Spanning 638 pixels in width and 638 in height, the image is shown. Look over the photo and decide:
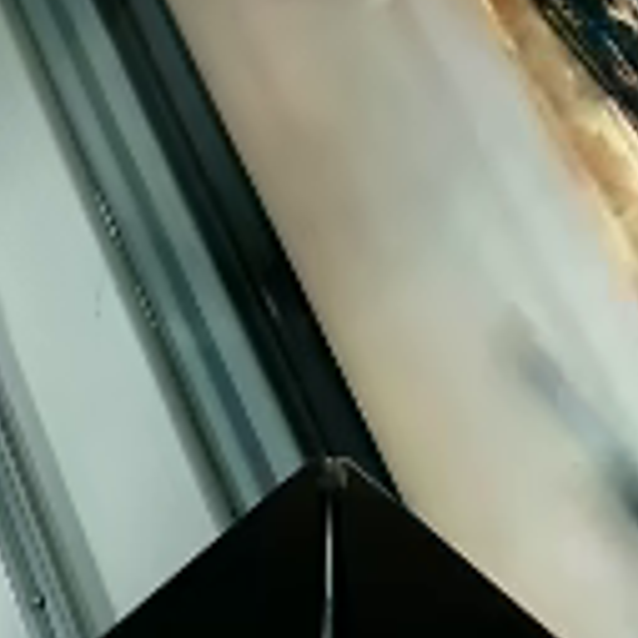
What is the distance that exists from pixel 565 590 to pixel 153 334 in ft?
0.676

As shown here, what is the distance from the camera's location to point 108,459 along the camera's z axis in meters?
0.501

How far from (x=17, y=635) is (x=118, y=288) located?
0.536ft

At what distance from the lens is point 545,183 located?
1.446 feet

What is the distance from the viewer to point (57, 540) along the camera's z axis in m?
0.507

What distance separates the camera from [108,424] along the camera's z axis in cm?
50.3

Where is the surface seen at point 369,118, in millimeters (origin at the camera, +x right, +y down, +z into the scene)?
(20, -81, 470)

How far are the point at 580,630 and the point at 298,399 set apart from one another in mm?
141

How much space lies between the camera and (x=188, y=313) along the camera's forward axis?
0.495 meters

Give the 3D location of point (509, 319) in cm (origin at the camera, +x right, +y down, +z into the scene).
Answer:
(7.2, 0.0, 43.7)

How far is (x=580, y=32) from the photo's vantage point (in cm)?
43.7

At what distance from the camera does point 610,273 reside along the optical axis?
43.1 cm

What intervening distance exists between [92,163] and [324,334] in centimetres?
14.6

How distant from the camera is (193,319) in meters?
0.494

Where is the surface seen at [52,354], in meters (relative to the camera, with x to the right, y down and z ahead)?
(-0.121, 0.016, 0.522)

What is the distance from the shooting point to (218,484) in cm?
47.6

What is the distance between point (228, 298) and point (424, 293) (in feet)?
0.288

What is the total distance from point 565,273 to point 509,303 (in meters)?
0.023
